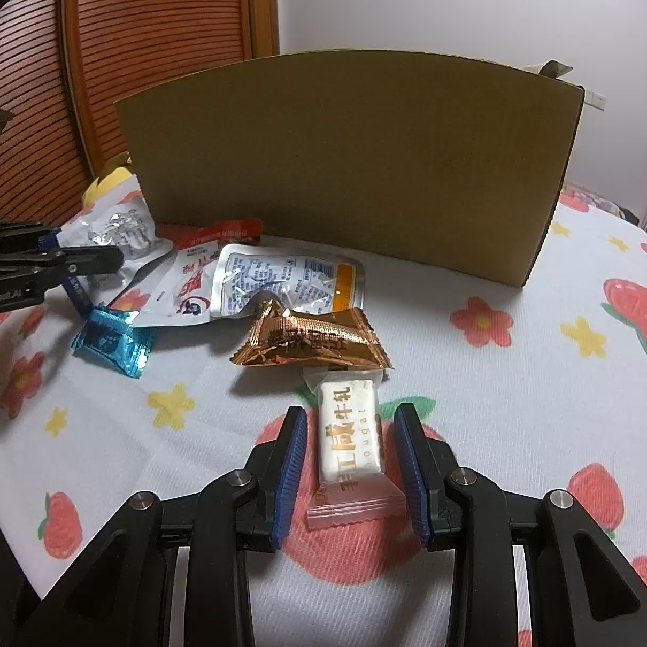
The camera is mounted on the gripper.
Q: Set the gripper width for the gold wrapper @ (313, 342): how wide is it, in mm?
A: 22 mm wide.
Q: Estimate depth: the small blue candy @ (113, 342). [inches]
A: I'd estimate 5.7 in.
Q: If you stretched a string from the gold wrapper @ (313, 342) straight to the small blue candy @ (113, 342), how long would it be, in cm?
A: Just about 11.4 cm.
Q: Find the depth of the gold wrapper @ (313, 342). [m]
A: It's 0.129 m away.
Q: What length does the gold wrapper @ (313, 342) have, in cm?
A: around 5.4 cm
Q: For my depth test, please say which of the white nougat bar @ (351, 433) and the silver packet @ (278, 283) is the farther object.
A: The silver packet is the more distant one.
